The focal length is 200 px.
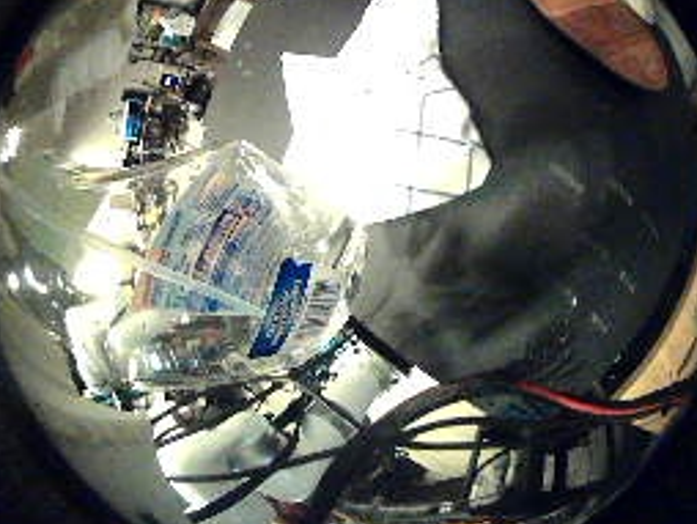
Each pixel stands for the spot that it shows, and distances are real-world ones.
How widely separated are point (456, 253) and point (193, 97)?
3.29 m

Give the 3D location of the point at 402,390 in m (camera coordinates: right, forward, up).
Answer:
(0.372, 1.387, -0.959)

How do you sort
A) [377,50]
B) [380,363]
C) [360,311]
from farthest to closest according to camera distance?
[380,363]
[360,311]
[377,50]

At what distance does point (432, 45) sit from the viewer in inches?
5.67

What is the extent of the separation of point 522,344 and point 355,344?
34.8 centimetres

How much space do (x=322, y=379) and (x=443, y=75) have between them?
654 mm

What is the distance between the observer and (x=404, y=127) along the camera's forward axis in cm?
16.8

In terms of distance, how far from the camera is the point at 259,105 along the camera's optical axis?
1.143 feet

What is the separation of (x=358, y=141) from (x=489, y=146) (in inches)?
6.00

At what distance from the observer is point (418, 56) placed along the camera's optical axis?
14.0 cm

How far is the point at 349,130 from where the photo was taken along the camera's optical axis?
0.22m

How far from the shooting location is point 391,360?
1.419 ft

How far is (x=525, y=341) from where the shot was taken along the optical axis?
0.658 ft

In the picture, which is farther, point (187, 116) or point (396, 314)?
point (187, 116)

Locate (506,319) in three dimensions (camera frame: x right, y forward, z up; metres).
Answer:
(0.188, 0.210, -0.078)

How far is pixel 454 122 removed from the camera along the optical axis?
148 millimetres

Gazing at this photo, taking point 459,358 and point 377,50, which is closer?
point 377,50

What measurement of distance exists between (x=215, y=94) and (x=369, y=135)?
26.06 inches

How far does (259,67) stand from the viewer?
1.067ft

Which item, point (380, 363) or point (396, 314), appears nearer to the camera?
point (396, 314)

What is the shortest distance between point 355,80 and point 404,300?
30.3cm

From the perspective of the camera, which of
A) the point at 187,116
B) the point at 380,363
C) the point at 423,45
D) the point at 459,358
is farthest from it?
the point at 187,116

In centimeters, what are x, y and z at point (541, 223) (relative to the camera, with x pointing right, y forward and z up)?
(20.7, 16.4, 3.1)
